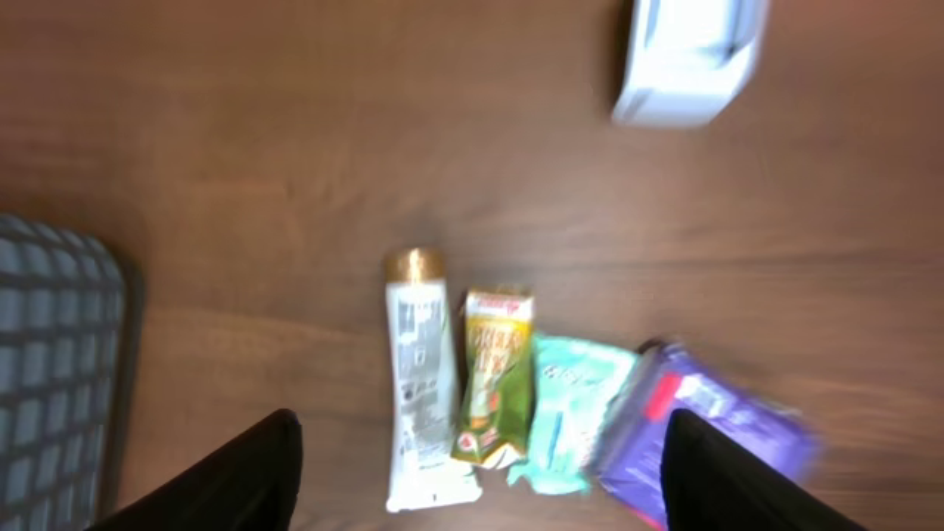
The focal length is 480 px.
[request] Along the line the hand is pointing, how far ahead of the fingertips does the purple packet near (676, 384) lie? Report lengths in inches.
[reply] 8.4
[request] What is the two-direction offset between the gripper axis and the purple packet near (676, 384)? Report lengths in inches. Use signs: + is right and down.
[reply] [6.0, 6.4]
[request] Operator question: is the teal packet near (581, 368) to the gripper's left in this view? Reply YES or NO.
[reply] NO
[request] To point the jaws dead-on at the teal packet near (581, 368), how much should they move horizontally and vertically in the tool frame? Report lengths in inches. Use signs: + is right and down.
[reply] [3.5, 6.7]
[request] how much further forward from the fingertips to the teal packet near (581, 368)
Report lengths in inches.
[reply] 9.5
